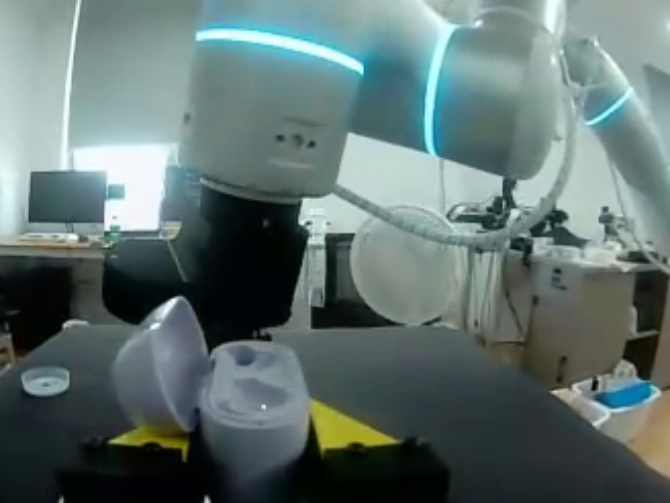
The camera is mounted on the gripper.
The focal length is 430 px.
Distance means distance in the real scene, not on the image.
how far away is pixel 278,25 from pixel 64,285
Just about 107.8 inches.
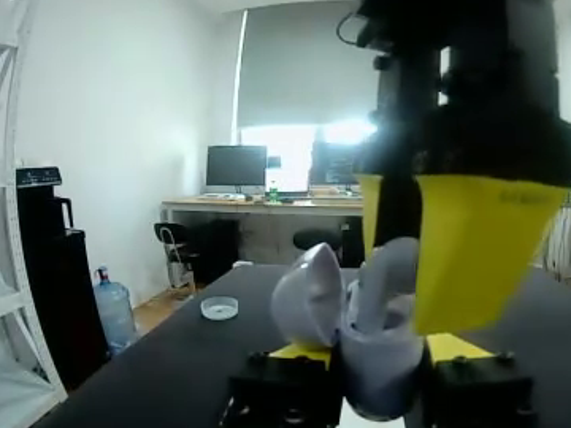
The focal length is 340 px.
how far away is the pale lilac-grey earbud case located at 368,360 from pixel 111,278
Just about 91.9 inches.
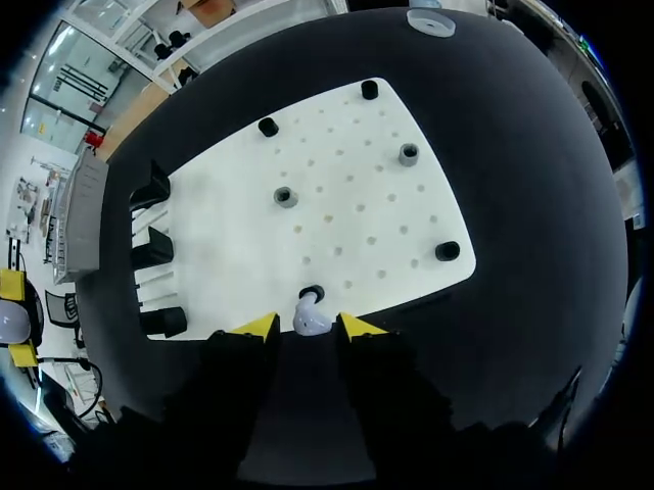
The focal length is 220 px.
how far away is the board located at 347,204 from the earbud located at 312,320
Just about 2.7 inches.
